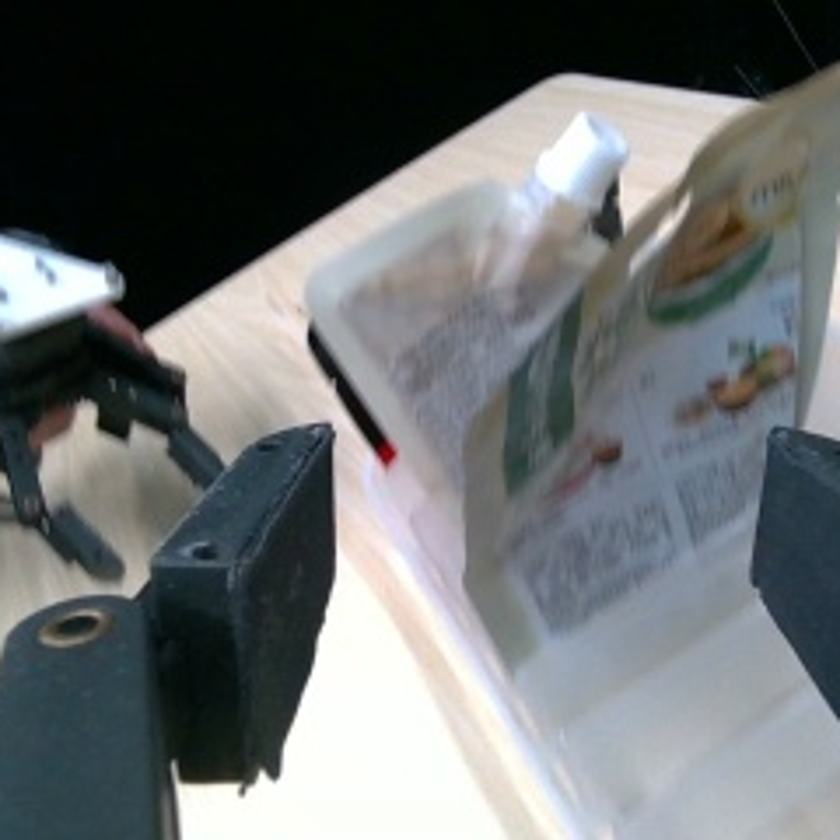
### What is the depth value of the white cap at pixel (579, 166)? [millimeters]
202 millimeters

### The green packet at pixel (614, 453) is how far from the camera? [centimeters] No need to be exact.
20 centimeters

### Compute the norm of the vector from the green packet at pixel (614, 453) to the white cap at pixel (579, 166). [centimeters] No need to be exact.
8 centimeters

